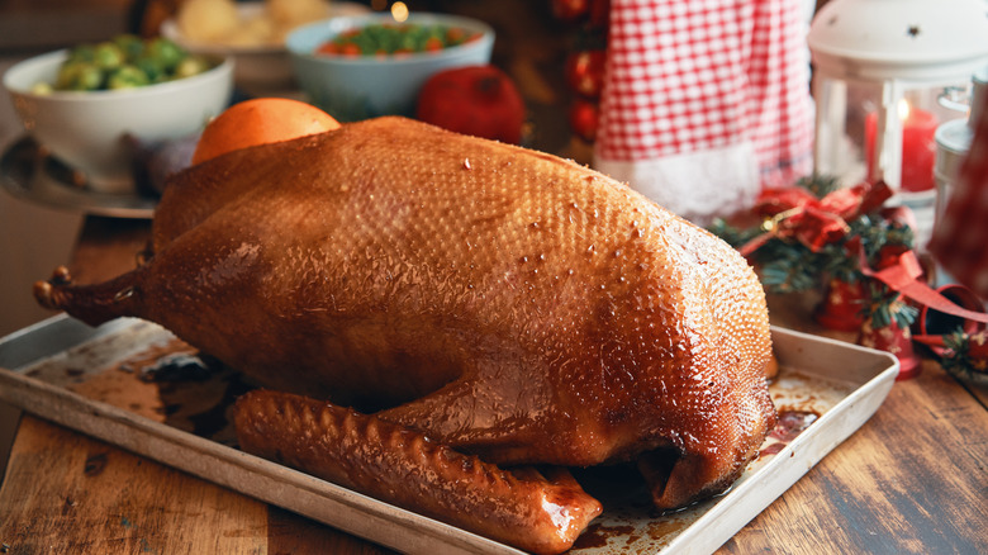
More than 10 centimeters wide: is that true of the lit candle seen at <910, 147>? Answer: No
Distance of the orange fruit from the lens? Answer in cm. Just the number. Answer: 105.5
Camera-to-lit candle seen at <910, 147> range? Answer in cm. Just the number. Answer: 122.2
